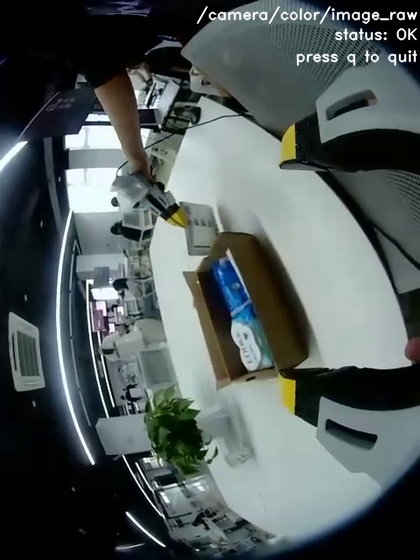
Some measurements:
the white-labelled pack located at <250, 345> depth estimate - 33.8 cm
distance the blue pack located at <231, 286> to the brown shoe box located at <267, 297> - 10.0 cm
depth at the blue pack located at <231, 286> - 40.1 cm
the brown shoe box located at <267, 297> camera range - 31.7 cm
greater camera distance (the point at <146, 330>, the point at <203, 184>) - the point at <146, 330>
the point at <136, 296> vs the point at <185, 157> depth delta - 249.7 cm
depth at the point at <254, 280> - 32.6 cm
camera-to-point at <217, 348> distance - 52.9 cm
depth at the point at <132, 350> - 253.8 cm
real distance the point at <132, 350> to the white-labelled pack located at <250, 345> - 271.5 cm
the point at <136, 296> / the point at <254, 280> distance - 320.6 cm
